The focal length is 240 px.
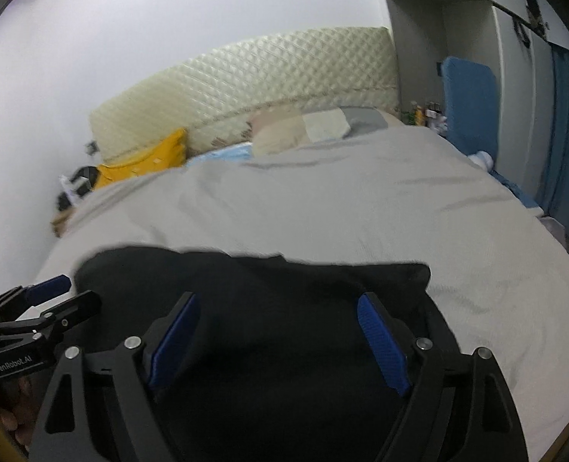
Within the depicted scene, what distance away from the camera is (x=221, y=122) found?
43.24 inches

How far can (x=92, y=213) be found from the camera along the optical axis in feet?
2.722

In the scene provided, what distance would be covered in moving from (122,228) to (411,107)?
1.511m

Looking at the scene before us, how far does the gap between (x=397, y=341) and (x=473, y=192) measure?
593 mm

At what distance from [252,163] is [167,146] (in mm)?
558

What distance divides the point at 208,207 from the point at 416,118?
44.90 inches

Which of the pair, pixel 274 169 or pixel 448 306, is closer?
pixel 448 306

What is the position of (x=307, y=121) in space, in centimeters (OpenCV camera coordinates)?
(9.6, -44.8, 89.6)

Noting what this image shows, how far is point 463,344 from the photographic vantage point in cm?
21.8

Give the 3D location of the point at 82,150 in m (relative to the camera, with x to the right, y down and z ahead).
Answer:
(-1.472, -0.604, 1.184)

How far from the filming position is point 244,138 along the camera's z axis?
1.154 meters

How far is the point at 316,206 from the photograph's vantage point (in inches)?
20.98

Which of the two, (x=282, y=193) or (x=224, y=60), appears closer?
(x=282, y=193)

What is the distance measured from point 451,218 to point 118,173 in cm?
146.4

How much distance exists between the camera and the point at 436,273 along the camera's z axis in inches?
12.59

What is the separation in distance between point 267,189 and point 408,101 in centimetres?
107.3

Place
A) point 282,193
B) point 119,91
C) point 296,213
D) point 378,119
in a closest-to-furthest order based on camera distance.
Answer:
point 296,213, point 282,193, point 378,119, point 119,91

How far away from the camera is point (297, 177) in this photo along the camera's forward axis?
65.2cm

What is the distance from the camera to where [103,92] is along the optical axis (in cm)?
96.7

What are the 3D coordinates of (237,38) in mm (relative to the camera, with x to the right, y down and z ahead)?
(-237, -1001, 906)

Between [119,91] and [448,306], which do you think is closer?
[448,306]

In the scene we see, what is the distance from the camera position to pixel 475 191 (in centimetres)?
45.5

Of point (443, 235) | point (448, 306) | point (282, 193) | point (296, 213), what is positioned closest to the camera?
point (448, 306)
